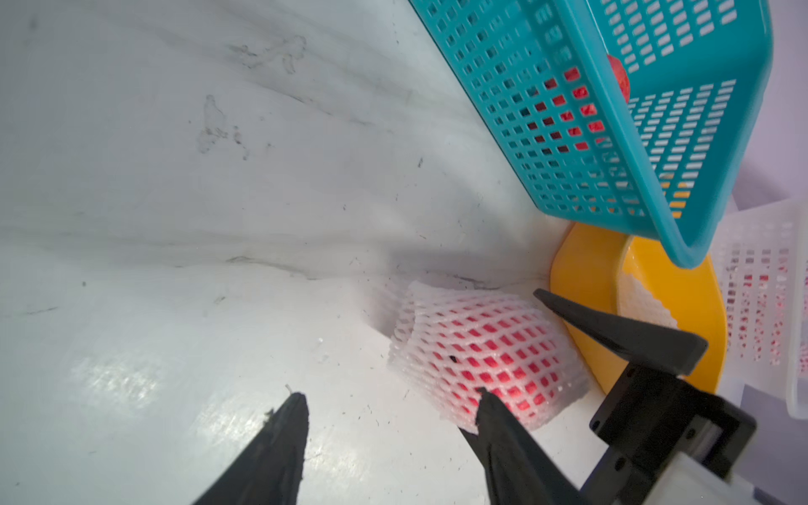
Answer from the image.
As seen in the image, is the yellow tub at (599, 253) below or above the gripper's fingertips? The yellow tub at (599, 253) appears above the gripper's fingertips in the image.
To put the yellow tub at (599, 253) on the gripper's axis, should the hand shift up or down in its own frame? In the gripper's own frame, the vertical direction toward the yellow tub at (599, 253) is down.
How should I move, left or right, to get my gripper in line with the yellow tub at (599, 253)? right
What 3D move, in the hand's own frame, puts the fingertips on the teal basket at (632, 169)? Move the gripper 12.5cm right, 5.6cm up and 8.9cm forward.
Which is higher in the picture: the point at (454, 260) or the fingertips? In the picture, the point at (454, 260) appears higher than the fingertips.
